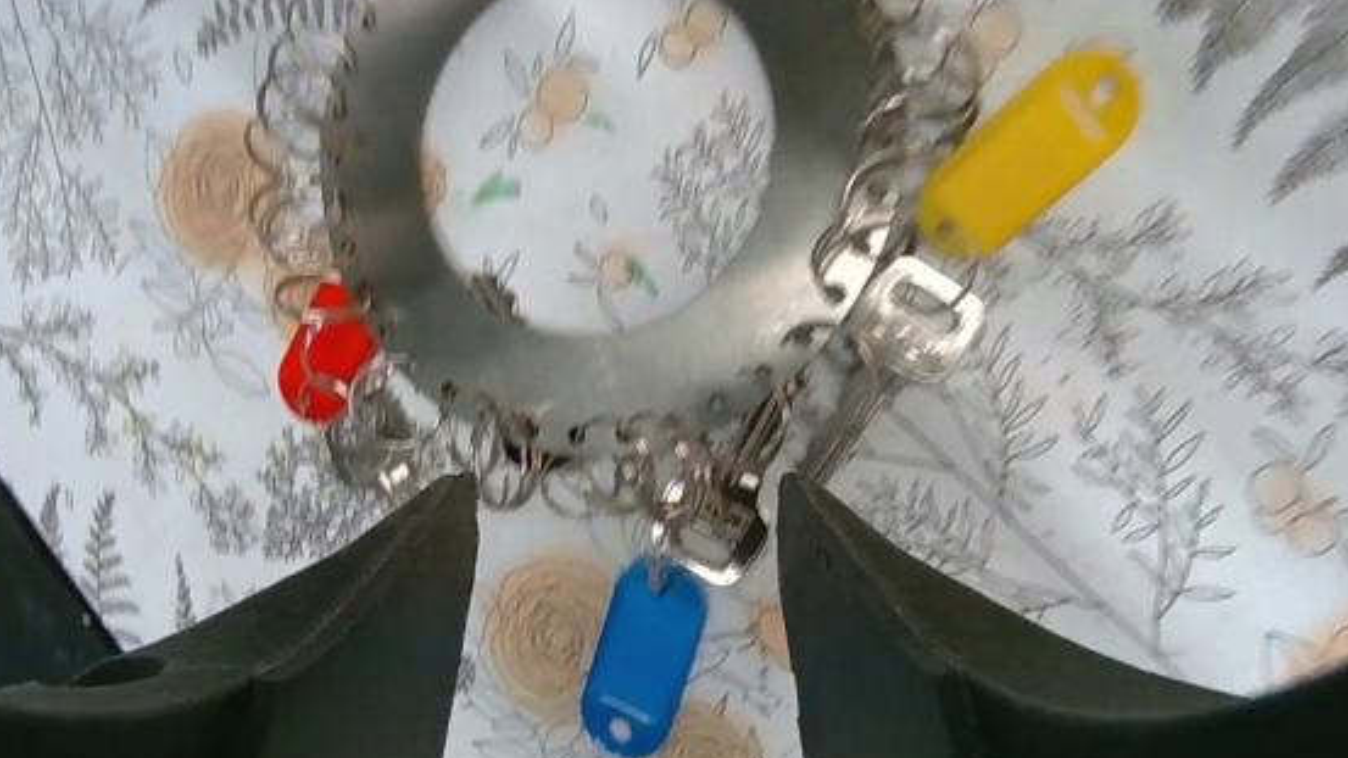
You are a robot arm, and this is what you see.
Hey, can you tell me if the yellow tag at 1051,137 is wider than 0.85 cm? (yes/no) yes
Does the blue tag at 649,637 have a width larger than 1 cm? (yes/no) yes
To get to the blue tag at 649,637 in this view, which way must the red tag at 330,349 slide, left or right? right
Which is it in the photo: is the blue tag at 649,637 to the left or to the right of the yellow tag at 1051,137? left
In the image, should the blue tag at 649,637 move up or down to reach the yellow tag at 1051,137? up
